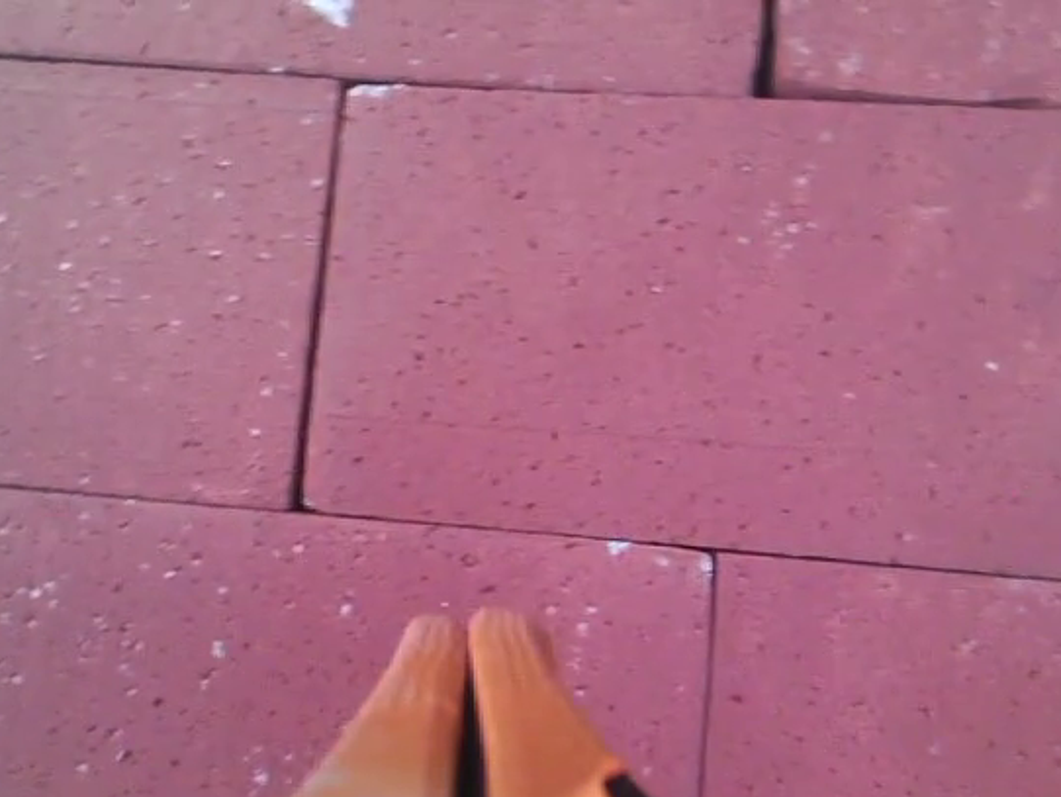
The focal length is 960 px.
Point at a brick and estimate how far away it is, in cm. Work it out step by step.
Pixel: (639, 318)
Edge pixels: (704, 546), (740, 103)
Size in pixels = sqrt((740 - 704)^2 + (546 - 103)^2) = 444 px
Real size: about 11.7 cm
Depth = focal length * real size / size in pixels = 960 * 11.7 / 444 = 25.3 cm
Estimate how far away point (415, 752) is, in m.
0.083
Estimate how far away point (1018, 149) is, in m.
0.247
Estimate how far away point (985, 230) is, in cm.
24.7
